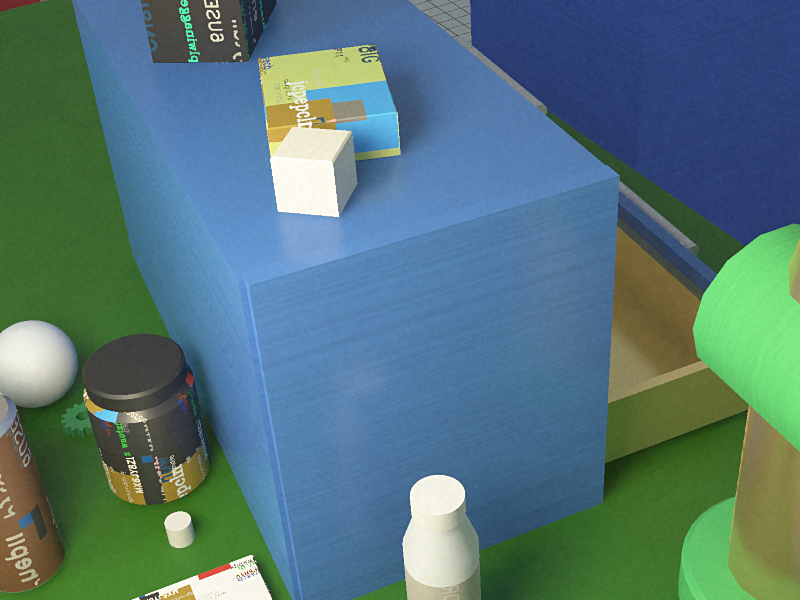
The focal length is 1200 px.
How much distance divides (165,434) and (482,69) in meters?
0.317

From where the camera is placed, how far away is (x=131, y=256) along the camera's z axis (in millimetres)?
1085

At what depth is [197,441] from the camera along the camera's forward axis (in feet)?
2.696

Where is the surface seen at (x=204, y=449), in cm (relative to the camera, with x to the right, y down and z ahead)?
(-13.7, 10.4, 83.5)

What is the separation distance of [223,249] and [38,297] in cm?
47.7

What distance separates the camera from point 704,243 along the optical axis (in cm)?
104.2

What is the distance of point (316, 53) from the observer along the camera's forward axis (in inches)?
29.10

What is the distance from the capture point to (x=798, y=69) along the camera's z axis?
2111mm

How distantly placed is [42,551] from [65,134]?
0.633 metres

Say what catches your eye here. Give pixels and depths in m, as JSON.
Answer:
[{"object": "cube", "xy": [314, 171], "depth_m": 0.624}, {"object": "box", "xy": [331, 98], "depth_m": 0.689}]

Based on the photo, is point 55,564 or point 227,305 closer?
point 227,305

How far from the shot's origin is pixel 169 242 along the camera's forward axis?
80.9 centimetres

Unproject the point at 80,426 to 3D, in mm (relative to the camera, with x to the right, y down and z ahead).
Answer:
(-238, 94, 892)

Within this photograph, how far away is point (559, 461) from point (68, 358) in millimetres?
382

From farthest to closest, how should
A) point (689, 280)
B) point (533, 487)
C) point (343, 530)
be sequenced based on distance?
point (689, 280) → point (533, 487) → point (343, 530)

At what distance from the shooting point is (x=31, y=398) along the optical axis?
35.11 inches

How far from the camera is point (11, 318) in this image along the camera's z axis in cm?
102.0

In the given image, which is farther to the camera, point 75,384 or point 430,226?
point 75,384
